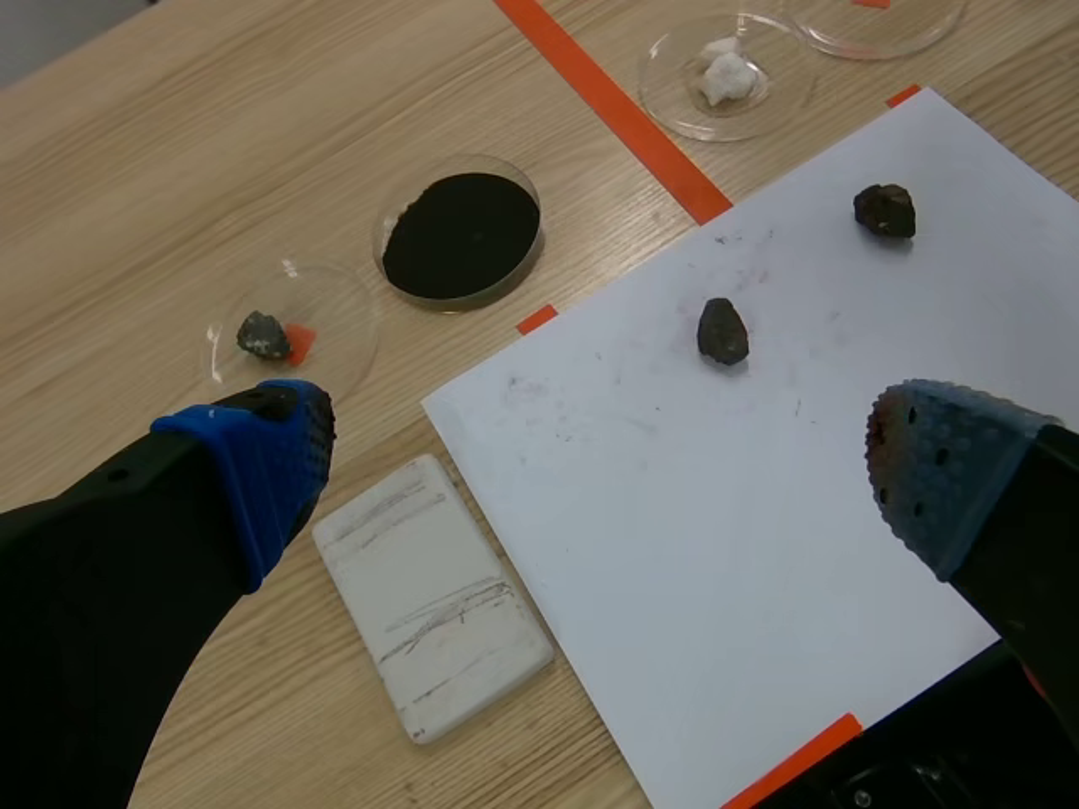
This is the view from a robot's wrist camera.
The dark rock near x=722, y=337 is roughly 2.0 cm across.
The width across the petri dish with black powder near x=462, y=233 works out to 8.9 cm.
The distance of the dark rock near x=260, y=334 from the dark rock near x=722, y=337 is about 21.6 cm.
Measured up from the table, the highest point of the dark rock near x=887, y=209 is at 1.7 cm.
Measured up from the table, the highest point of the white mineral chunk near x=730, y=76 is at 1.6 cm.
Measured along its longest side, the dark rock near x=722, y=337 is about 2.9 cm.
